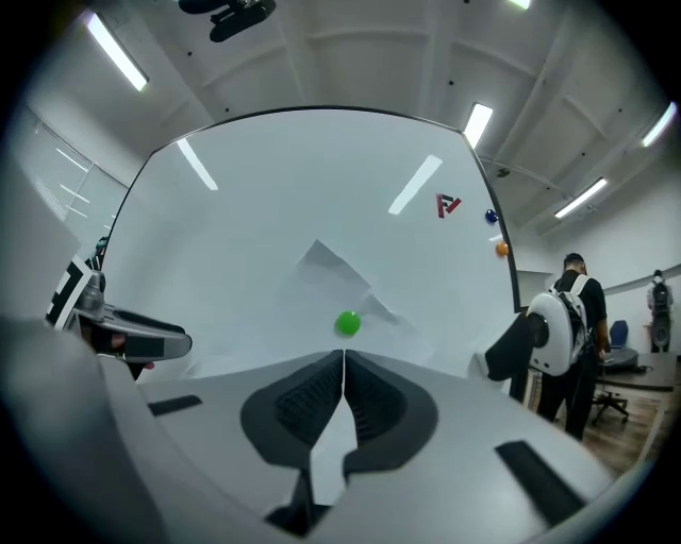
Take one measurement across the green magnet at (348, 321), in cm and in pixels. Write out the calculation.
True span ≈ 3.3 cm
Endpoints: (342, 334), (354, 312)
Span in the image = √((354 − 342)² + (334 − 312)²) = 25 px
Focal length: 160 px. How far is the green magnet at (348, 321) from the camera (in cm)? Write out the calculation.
Depth = focal length × true span / span in the image = 160 × 3.3 / 25 = 21.1 cm
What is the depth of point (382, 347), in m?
0.196
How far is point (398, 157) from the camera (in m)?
0.285
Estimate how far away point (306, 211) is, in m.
0.245
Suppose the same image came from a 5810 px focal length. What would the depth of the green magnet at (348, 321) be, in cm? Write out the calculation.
Depth = focal length × true span / span in the image = 5810 × 3.3 / 25 = 766.9 cm
